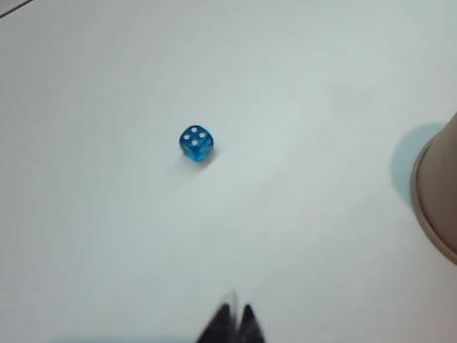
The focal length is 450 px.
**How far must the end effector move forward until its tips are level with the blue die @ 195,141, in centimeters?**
Close to 11.0 centimeters.

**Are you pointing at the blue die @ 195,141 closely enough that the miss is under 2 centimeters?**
no

